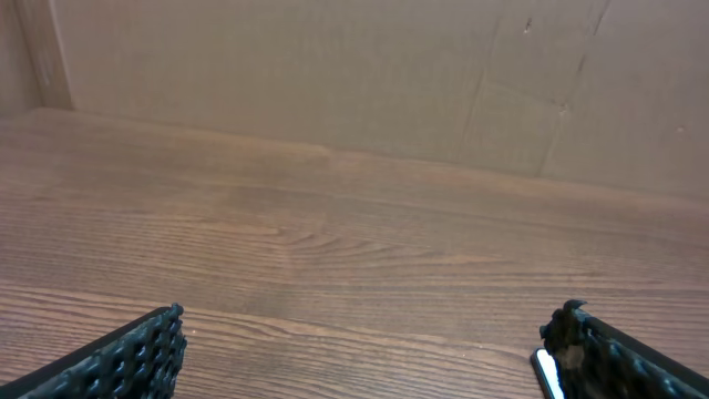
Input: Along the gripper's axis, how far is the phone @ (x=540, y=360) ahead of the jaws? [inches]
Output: 5.3 inches
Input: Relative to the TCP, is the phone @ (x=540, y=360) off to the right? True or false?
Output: True
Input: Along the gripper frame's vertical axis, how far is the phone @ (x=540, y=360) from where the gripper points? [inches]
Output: 6.9 inches down
